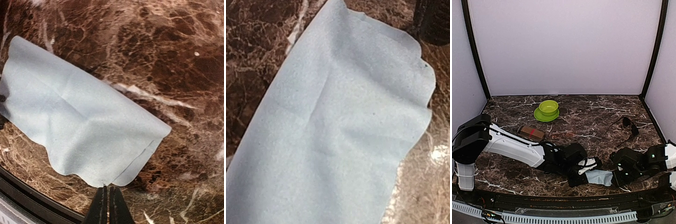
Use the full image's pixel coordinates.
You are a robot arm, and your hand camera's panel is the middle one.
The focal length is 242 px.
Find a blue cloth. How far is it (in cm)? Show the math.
Position in the image: (331, 145)
Edges: (255, 112), (396, 177)
Apparent span = √((396 - 255)² + (177 - 112)²) = 155 px
Physical span ≈ 7.0 cm
Depth = focal length · physical span / apparent span = 242 · 7.0 / 155 = 10.9 cm
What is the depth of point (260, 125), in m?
0.103
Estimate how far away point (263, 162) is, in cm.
9.9
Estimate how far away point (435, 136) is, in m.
0.115
